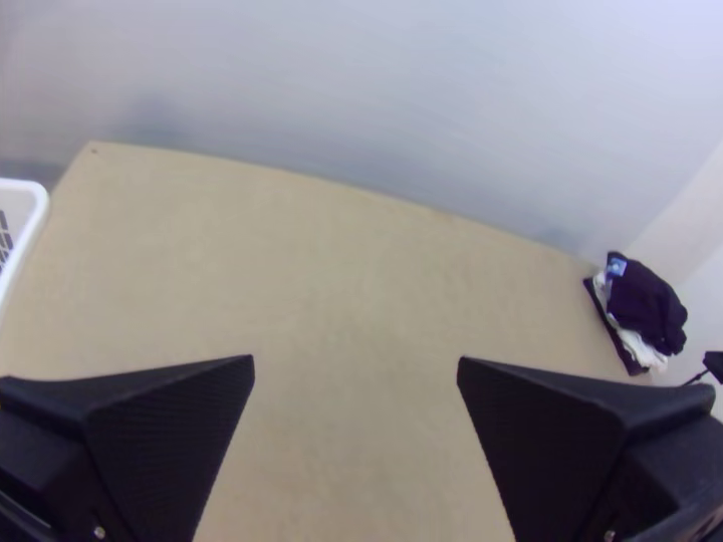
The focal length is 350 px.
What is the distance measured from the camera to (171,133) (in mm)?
524

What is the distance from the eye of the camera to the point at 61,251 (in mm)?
269

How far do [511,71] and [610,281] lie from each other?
49.0 centimetres

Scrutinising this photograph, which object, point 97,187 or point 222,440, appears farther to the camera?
point 97,187

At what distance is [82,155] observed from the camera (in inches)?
13.91

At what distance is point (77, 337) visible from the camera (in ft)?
0.77

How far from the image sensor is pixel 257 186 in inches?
17.74

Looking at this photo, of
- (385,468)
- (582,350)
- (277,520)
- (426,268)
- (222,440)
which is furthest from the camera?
(582,350)

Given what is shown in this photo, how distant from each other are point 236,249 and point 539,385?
359 mm

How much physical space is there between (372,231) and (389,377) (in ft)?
0.71

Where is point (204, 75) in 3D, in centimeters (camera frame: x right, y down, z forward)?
(-25.4, -32.1, 45.9)

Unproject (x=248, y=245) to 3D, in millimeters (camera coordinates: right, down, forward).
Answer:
(-129, -30, 383)

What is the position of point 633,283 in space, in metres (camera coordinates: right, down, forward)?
(0.589, 0.024, 0.581)

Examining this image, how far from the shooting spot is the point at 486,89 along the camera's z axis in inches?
21.41

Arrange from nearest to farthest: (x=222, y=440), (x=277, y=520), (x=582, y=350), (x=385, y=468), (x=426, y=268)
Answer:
(x=222, y=440) → (x=277, y=520) → (x=385, y=468) → (x=426, y=268) → (x=582, y=350)

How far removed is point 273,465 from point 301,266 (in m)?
0.22

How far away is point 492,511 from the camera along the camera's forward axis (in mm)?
290

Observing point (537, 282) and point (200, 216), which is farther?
point (537, 282)

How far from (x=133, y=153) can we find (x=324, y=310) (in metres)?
0.36

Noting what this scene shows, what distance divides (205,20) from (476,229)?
1.947 ft

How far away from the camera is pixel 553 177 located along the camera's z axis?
722 mm

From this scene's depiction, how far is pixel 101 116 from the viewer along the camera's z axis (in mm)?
456

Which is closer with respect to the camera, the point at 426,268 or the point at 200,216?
the point at 200,216
